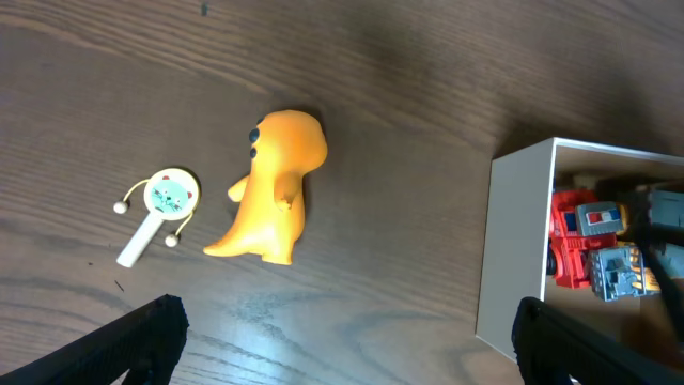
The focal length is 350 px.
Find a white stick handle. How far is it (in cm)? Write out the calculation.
Pixel: (151, 225)
Edge pixels: (122, 265), (156, 217)
Span in the image = sqrt((156 - 122)^2 + (265 - 217)^2) = 59 px
Real span ≈ 5.4 cm
Depth = focal length * real span / span in the image = 350 * 5.4 / 59 = 32.0 cm
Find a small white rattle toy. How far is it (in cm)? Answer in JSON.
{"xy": [172, 188], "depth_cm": 33.5}
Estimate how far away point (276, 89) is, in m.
0.36
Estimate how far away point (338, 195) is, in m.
0.36
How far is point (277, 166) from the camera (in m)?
0.29
